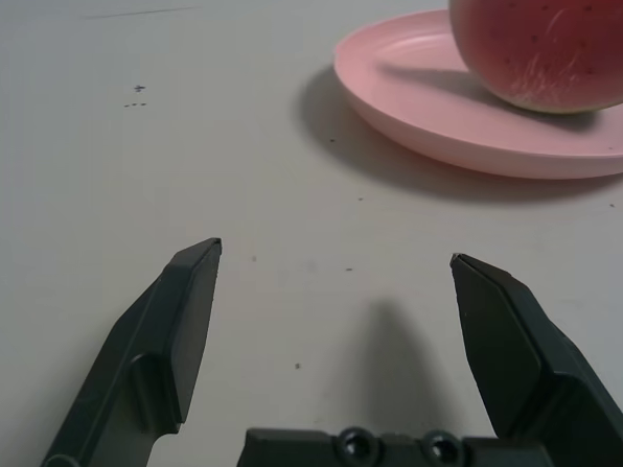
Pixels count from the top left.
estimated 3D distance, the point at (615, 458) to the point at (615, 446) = 0.2 centimetres
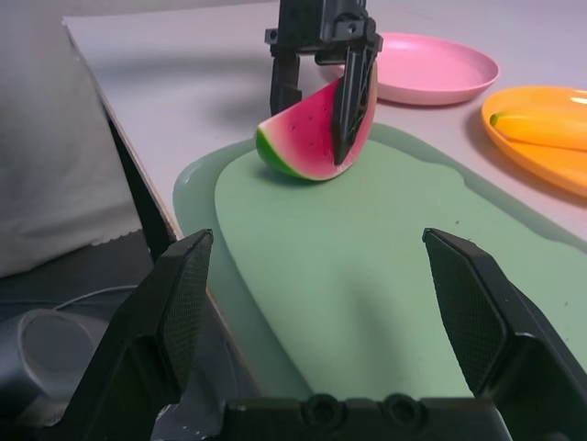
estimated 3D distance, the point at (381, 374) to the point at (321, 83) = 31.3 centimetres
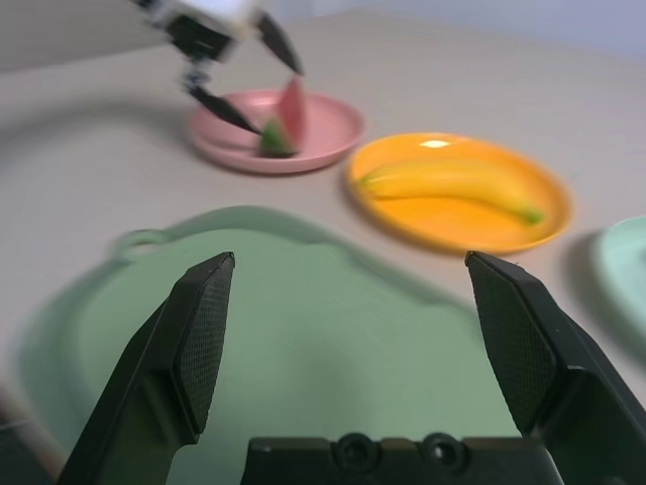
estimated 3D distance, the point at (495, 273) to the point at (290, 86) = 32.2 centimetres
